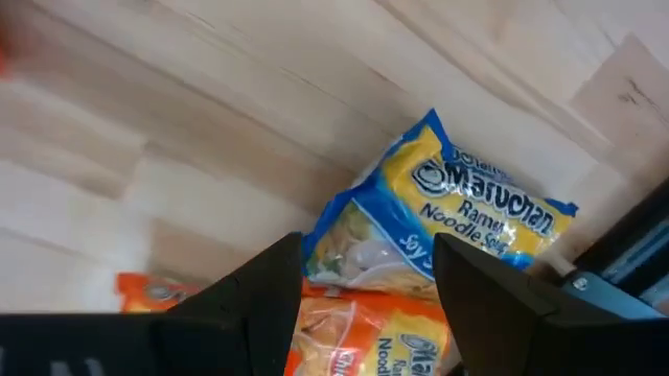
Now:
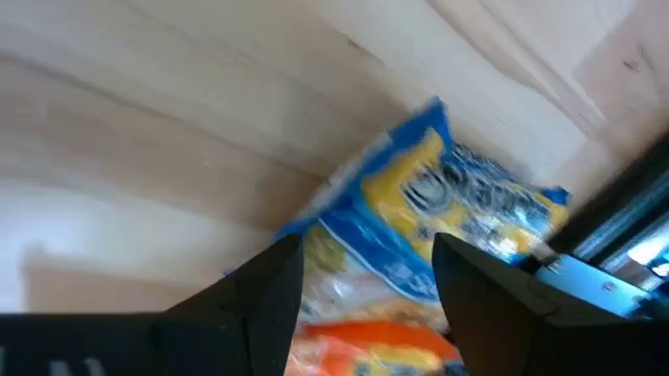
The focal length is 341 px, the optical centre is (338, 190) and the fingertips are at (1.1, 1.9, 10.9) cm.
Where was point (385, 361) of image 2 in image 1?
[403, 330]
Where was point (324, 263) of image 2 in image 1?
[355, 233]
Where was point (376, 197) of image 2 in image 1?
[391, 179]
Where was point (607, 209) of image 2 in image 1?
[632, 235]
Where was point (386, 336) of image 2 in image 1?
[404, 306]
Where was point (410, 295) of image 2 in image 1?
[423, 271]
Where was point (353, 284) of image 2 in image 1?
[377, 254]
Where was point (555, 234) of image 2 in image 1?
[577, 252]
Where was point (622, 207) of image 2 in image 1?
[645, 233]
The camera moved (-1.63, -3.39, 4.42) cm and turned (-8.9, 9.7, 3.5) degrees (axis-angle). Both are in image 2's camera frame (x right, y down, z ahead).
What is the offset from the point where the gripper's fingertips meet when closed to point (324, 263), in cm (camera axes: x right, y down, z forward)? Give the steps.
Match in image 1: (355, 233)
Lens distortion: small
Without the rotation = (355, 233) rotated by (8.9, -9.7, -3.5) degrees = (298, 180)
Parallax in y = 180 - 263 = -83 px
Pixels from centre = 180 - 190 = -10 px
Depth = (focal length * move down - pixels from centre * move ahead) / parallax = (341 * (-3.39) - (-10) * 4.42) / (-83) = (-1155.99 - (-44.2)) / (-83) = -1111.79 / (-83) = 13.4 cm
Right of the camera = (x - centre x) * depth / focal length = (324 - 338) * 13.4 / 341 = -0.6 cm
Down from the camera = (y - centre y) * depth / focal length = (263 - 190) * 13.4 / 341 = 2.9 cm
From the fingertips = (right, down, depth) - fingertips = (-0.6, 2.9, 13.4) - (1.1, 1.9, 10.9) = (-1.7, 1.0, 2.5) cm
Between the fingers? no
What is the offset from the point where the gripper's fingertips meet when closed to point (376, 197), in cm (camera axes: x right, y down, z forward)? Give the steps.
Match in image 1: (391, 179)
Lens distortion: small
Without the rotation = (391, 179) rotated by (8.9, -9.7, -3.5) degrees = (331, 124)
Parallax in y = 124 - 197 = -73 px
Pixels from centre = 124 - 190 = -66 px
Depth = (focal length * move down - pixels from centre * move ahead) / parallax = (341 * (-3.39) - (-66) * 4.42) / (-73) = (-1155.99 - (-291.72)) / (-73) = -864.27 / (-73) = 11.8 cm
Right of the camera = (x - centre x) * depth / focal length = (376 - 338) * 11.8 / 341 = 1.3 cm
Down from the camera = (y - centre y) * depth / focal length = (197 - 190) * 11.8 / 341 = 0.2 cm
From the fingertips = (right, down, depth) - fingertips = (1.3, 0.2, 11.8) - (1.1, 1.9, 10.9) = (0.2, -1.7, 0.9) cm
Between the fingers? maybe
